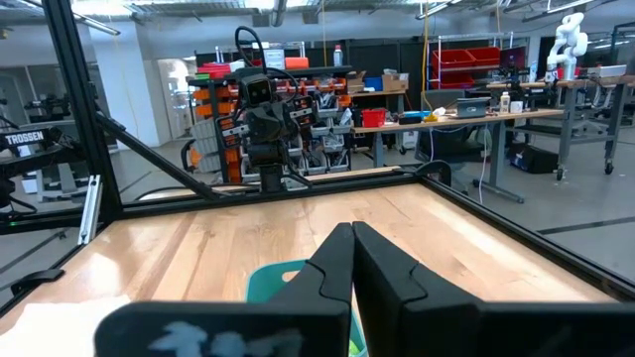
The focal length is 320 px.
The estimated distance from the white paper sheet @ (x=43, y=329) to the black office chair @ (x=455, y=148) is 305.4 centimetres.
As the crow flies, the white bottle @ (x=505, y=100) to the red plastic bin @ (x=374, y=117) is 117.8 centimetres.
